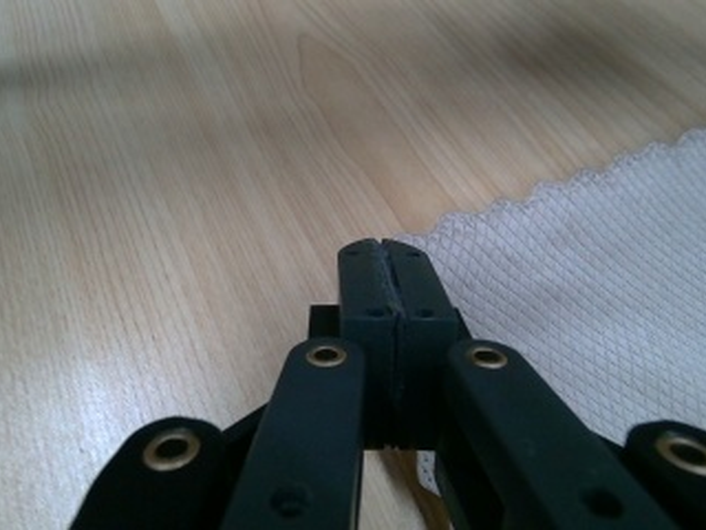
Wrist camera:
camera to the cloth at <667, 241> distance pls 0.157 m
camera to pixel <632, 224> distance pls 0.159 m
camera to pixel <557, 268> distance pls 0.147 m
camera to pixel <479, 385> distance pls 0.067 m
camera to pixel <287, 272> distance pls 0.137 m
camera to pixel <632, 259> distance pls 0.152 m
